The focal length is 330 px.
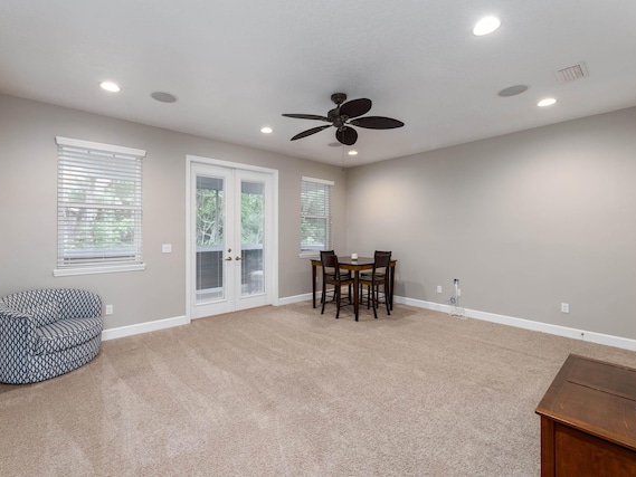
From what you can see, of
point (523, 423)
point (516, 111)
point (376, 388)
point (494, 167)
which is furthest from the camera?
point (494, 167)

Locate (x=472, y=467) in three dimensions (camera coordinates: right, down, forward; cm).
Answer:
(84, 126, 183)

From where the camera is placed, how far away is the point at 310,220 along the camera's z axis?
6210 millimetres

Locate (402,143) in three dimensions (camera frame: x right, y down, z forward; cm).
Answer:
(129, -146, 505)

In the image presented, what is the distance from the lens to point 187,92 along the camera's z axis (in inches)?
125

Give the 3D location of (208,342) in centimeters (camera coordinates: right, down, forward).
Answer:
(-128, 121, 374)

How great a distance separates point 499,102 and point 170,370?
4276 mm

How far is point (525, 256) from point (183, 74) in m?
4.66

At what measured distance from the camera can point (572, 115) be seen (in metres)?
3.97

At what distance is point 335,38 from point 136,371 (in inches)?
129

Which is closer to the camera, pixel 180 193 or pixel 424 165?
pixel 180 193

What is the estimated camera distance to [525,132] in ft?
14.7

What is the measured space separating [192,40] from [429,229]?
443 centimetres

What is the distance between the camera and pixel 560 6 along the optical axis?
2068mm

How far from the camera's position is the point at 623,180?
381 centimetres

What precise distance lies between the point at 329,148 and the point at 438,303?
3.10 metres

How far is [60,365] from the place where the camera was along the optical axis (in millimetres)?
2782

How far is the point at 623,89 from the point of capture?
327 centimetres

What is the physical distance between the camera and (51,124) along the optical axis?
133 inches

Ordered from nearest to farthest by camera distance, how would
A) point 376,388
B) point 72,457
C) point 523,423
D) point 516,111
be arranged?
point 72,457, point 523,423, point 376,388, point 516,111

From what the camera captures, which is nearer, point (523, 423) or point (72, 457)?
point (72, 457)

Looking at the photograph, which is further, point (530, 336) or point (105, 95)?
point (530, 336)

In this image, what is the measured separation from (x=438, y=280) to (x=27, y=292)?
17.6 ft
